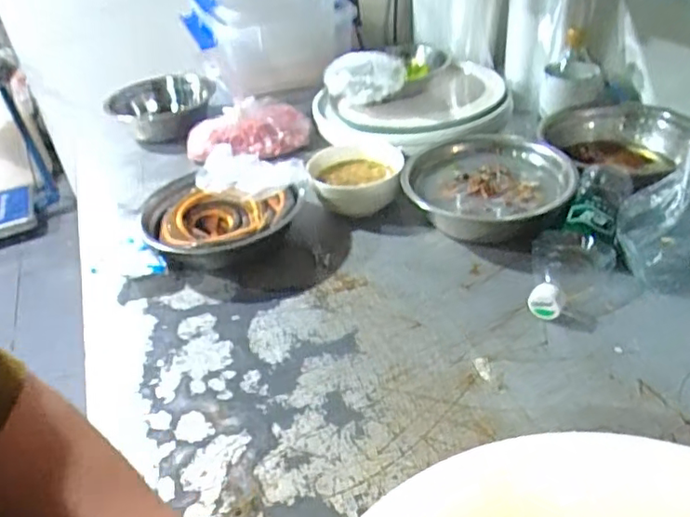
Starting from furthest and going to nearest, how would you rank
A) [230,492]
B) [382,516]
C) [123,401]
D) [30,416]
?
[123,401] > [230,492] > [382,516] > [30,416]

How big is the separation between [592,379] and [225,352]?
351 mm

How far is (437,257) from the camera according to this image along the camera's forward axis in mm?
686

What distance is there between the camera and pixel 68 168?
233.3 cm

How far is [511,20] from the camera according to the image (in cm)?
96.5

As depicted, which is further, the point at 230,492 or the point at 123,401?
the point at 123,401

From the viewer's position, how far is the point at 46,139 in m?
2.282

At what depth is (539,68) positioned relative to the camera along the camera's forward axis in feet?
2.984

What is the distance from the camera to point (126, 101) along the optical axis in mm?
1069

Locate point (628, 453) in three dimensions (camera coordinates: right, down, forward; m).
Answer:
(0.196, 0.135, 0.400)

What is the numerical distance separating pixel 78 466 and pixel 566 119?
0.773m

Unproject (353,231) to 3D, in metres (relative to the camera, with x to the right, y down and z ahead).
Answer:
(0.011, -0.033, 0.733)

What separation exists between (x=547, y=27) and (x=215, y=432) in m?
0.764

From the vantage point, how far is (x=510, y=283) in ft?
2.093

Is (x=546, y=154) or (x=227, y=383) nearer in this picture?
(x=227, y=383)

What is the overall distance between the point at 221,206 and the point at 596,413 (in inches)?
19.18

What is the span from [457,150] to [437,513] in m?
0.509

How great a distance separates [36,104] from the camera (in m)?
2.257

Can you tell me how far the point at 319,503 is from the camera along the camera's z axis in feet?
1.469

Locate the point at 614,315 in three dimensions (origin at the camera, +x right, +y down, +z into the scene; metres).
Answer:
(0.270, 0.057, 0.581)

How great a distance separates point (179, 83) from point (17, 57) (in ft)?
4.412

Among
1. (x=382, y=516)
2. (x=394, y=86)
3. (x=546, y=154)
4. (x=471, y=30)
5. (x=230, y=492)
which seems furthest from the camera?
(x=471, y=30)

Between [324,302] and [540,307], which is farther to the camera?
[324,302]
